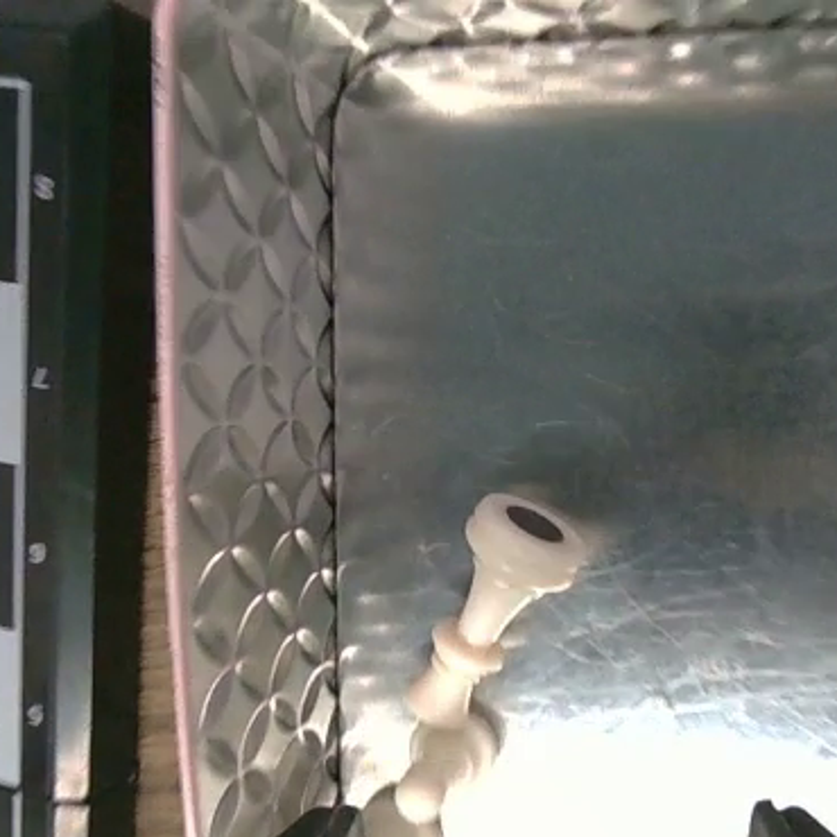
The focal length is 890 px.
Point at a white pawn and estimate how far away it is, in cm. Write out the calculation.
Position in the image: (451, 756)
Endpoints: (414, 738), (462, 786)
Span in the image = sqrt((462 - 414)^2 + (786 - 738)^2) = 68 px
Real span ≈ 1.1 cm
Distance = focal length * real span / span in the image = 890 * 1.1 / 68 = 14.4 cm
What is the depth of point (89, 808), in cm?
17.0
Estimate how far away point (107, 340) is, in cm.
15.3
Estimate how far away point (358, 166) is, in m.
0.146
